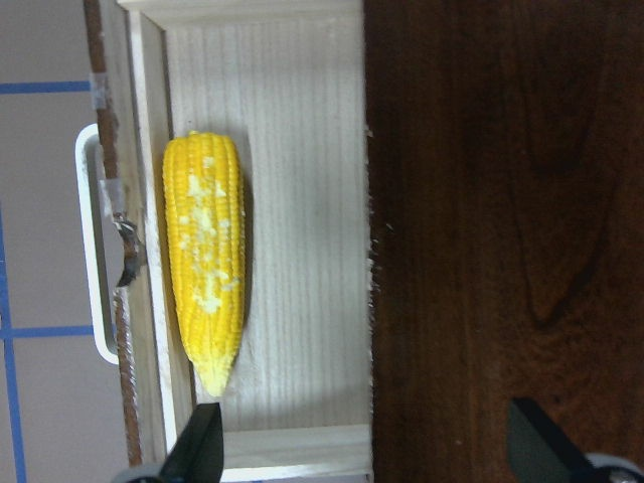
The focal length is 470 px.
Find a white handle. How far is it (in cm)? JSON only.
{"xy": [88, 153], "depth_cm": 31.2}
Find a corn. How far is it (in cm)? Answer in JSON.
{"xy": [202, 178], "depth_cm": 29.2}
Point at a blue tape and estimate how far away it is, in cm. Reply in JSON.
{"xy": [67, 86], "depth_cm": 44.6}
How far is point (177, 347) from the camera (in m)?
0.319
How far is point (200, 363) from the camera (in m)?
0.317
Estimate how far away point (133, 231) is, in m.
0.290
